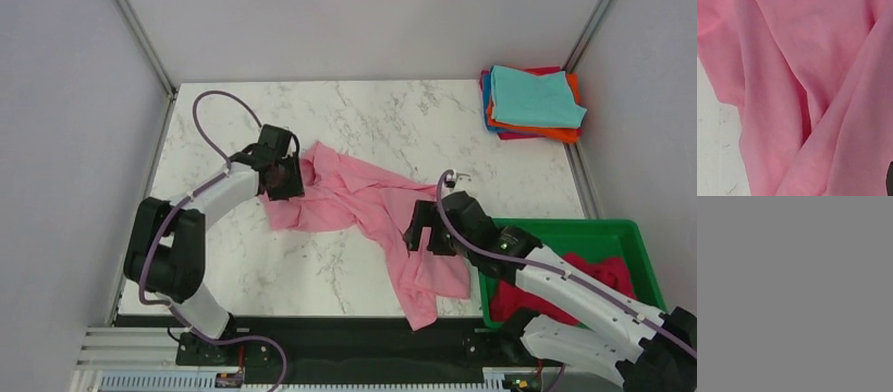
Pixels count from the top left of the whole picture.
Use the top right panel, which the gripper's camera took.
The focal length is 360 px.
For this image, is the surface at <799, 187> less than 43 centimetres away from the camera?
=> yes
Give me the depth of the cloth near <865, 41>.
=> It's about 23.0 centimetres away.
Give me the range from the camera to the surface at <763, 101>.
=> Somewhere near 25.5 centimetres.
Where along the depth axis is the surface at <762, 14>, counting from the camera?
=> Somewhere near 25.7 centimetres.
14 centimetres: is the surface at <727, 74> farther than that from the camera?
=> yes
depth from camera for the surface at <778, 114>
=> 25.3 centimetres, roughly.
